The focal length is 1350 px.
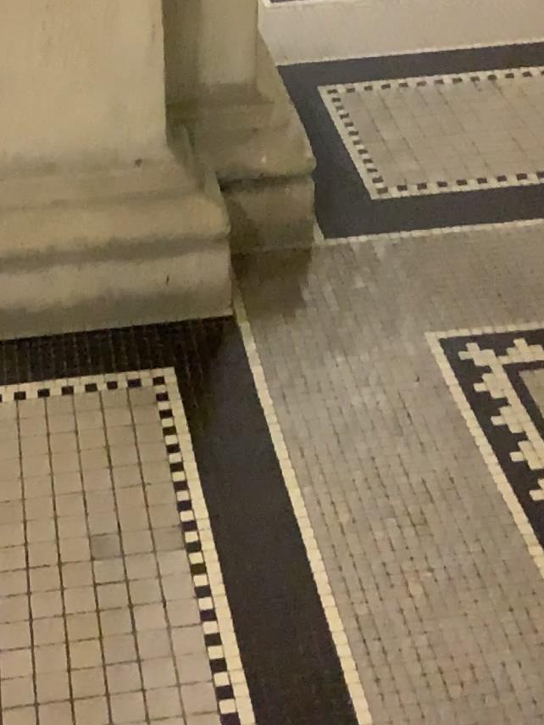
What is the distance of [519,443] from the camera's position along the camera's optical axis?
2.10m

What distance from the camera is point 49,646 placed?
1.78 meters

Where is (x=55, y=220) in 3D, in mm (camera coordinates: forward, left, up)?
(2199, 357, 233)

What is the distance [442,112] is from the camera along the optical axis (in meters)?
2.93

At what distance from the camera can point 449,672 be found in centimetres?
177

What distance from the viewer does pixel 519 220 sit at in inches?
102

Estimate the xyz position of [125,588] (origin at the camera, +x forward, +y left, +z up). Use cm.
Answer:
(187, 20, -31)

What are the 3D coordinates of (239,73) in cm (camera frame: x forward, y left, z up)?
(235, 6, 51)

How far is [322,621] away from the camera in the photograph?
1.82 metres

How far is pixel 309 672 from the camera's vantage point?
1.75 meters

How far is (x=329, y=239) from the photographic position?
2524 millimetres

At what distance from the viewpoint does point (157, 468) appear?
2.05 m
